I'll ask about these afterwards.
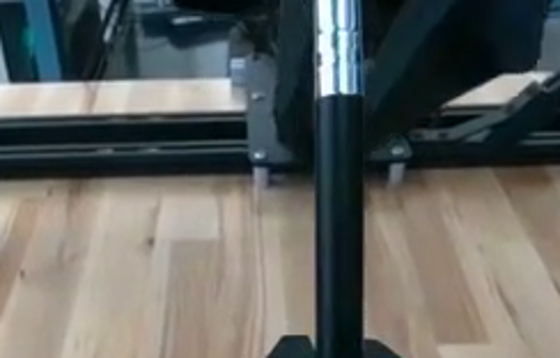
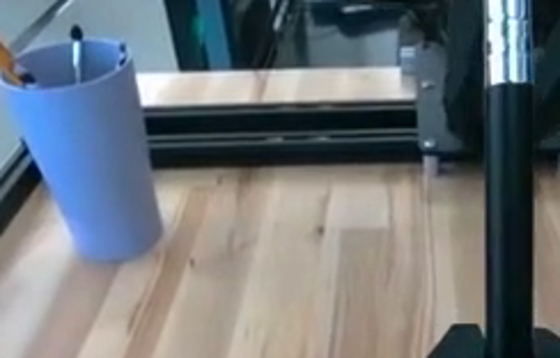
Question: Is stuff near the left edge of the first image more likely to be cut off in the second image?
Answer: no

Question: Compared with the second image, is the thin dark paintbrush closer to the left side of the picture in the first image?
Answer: yes

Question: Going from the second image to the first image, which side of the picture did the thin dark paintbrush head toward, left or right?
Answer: left

